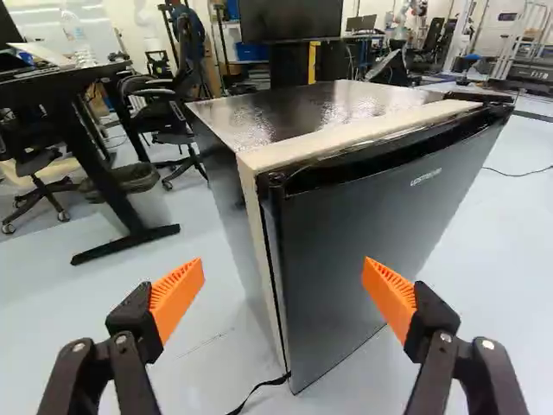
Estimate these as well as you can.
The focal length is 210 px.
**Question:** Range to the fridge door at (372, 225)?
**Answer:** 28.7 cm

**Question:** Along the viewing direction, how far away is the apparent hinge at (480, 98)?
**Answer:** 34.9 cm

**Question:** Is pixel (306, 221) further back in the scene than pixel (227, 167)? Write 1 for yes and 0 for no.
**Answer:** 0

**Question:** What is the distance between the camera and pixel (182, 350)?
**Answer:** 76.3 cm

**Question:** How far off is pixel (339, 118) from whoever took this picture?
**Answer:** 30.1 cm

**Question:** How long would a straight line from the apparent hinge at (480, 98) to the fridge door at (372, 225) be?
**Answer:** 31.5 cm

